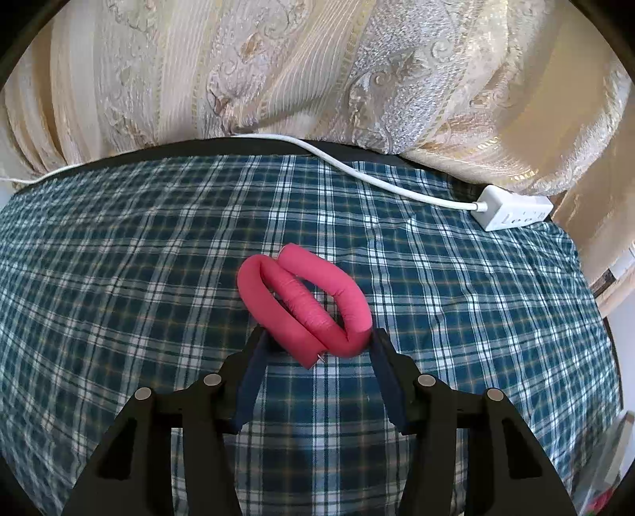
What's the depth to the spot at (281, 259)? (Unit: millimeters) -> 137 millimeters.
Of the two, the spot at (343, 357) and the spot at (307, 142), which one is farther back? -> The spot at (307, 142).
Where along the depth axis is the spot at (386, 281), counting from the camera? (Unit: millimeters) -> 165 millimeters.
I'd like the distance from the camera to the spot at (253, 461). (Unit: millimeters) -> 91 millimeters.
